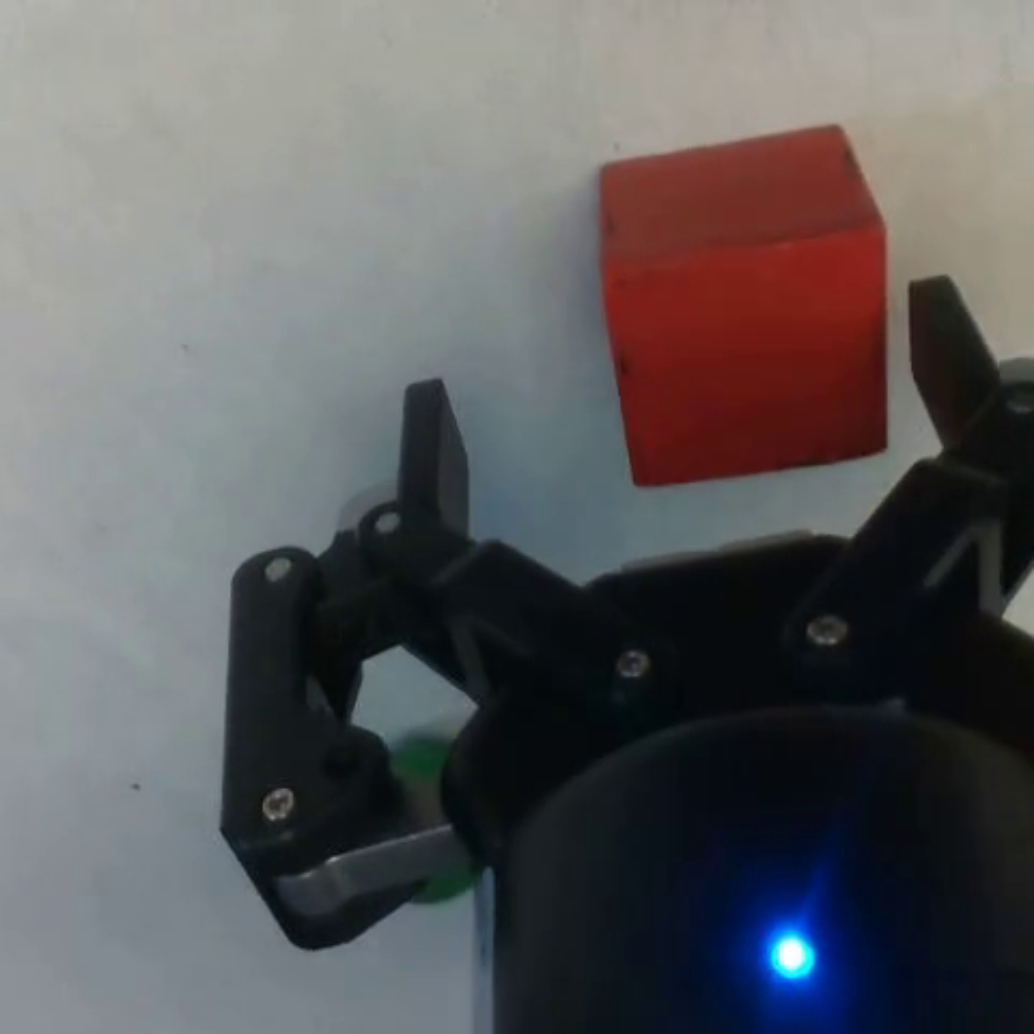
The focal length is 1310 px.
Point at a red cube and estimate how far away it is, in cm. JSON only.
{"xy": [744, 248], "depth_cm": 23.0}
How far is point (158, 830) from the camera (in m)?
0.405
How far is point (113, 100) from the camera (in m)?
0.267
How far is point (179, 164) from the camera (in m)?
0.274
